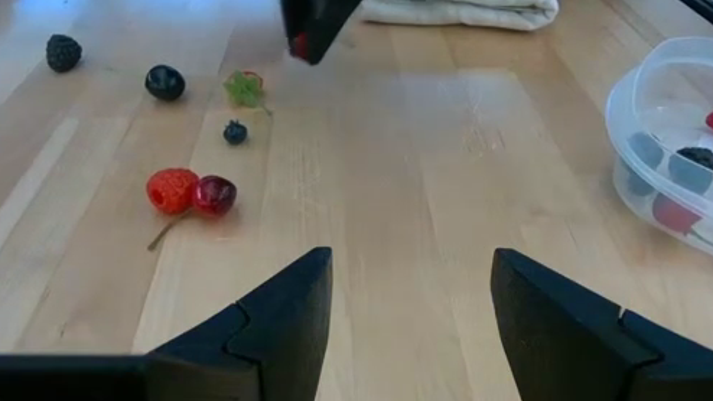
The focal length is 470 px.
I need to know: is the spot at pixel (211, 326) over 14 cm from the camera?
no

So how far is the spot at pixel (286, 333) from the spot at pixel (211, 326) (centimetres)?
1.1 cm

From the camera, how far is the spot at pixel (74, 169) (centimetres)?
27.6 cm

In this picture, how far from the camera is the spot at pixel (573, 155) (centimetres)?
29.5 cm

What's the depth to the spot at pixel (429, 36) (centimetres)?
40.6 cm

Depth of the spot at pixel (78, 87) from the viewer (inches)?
13.3 in

